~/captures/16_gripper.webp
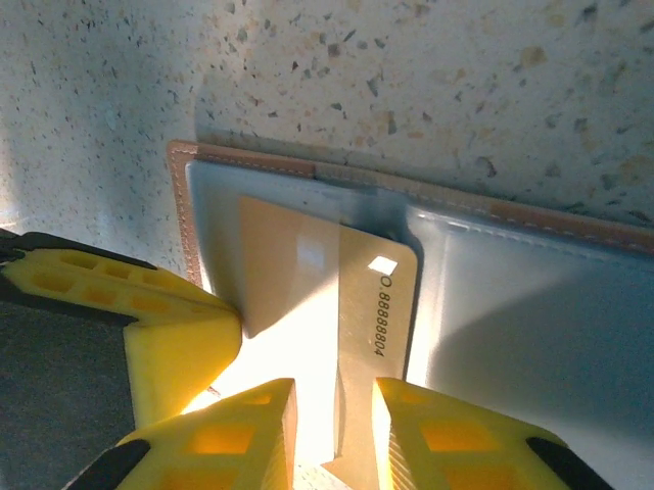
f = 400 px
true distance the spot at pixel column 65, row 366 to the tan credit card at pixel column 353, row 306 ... 7 centimeters.
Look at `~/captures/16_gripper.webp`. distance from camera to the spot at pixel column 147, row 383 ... 10 centimeters.
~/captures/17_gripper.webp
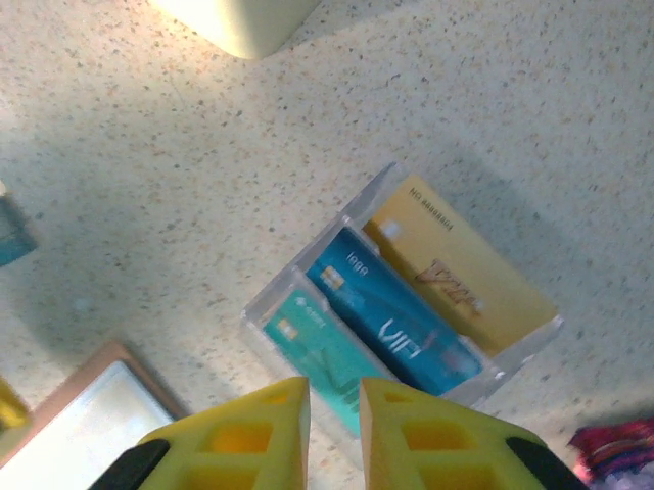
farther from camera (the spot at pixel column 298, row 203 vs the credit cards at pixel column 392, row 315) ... The spot at pixel column 298, row 203.
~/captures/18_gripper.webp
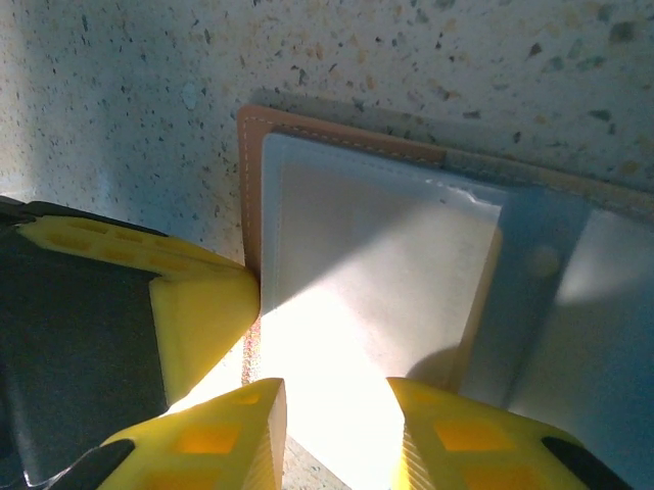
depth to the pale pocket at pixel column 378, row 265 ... 9 centimeters.
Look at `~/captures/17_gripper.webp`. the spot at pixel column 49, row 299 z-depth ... 24 centimeters.
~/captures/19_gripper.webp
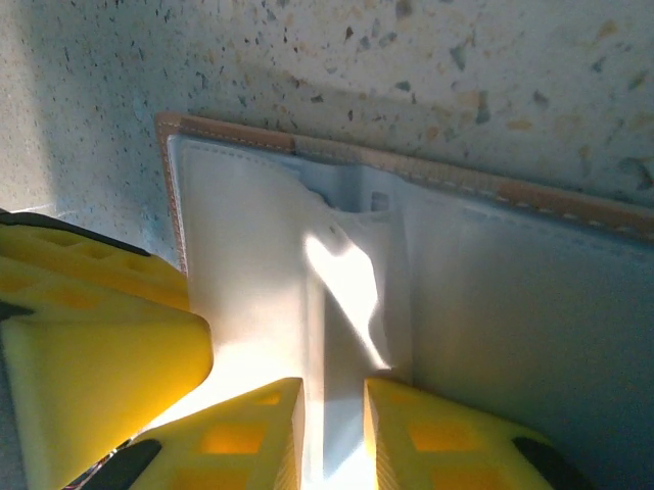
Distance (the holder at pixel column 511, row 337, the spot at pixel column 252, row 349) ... 8 centimeters.
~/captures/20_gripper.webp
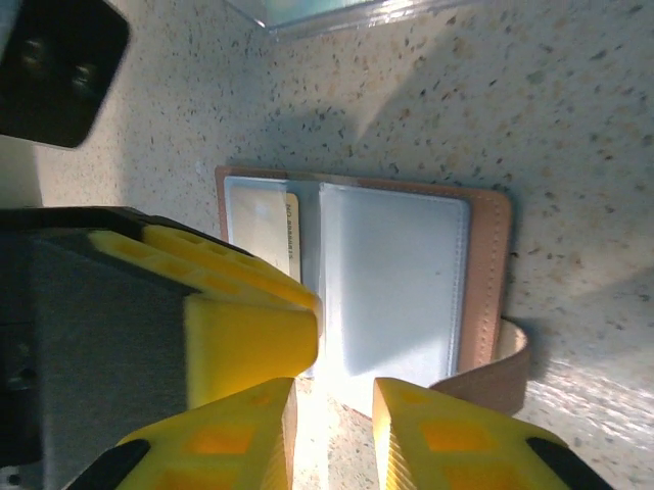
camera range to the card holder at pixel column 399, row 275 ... 14 centimeters.
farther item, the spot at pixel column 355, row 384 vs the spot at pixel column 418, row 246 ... The spot at pixel column 355, row 384.
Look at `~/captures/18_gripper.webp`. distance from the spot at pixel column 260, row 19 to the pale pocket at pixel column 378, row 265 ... 7 centimeters.
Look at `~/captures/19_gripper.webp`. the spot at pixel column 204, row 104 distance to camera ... 11 centimeters.
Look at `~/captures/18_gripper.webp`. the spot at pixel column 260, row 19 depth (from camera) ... 10 centimeters.
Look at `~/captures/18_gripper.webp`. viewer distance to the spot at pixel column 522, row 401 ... 8 centimeters.
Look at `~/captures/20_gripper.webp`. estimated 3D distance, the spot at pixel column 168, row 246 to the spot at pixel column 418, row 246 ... 8 centimeters.
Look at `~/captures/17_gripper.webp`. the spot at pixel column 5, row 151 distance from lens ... 26 centimeters.
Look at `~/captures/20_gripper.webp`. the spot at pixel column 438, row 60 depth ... 13 centimeters.
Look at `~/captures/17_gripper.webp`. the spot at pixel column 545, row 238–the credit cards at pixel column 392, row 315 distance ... 12 centimeters.
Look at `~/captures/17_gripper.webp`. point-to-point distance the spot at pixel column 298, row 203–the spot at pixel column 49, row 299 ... 16 centimeters.
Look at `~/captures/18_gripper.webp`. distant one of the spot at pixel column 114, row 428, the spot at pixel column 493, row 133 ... The spot at pixel column 114, row 428.
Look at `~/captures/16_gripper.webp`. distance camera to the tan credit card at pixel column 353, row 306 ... 10 centimeters.
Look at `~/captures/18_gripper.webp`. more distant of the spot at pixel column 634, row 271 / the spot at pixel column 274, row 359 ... The spot at pixel column 274, row 359.
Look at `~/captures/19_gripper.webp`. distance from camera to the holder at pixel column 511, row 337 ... 6 centimeters.
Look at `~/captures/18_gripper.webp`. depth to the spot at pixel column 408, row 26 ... 8 centimeters.
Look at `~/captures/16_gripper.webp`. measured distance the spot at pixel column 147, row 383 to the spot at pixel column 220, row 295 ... 4 centimeters.
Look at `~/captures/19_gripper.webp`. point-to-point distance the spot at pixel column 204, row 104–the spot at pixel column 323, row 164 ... 5 centimeters.
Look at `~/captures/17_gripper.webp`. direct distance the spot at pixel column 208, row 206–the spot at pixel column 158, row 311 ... 7 centimeters.
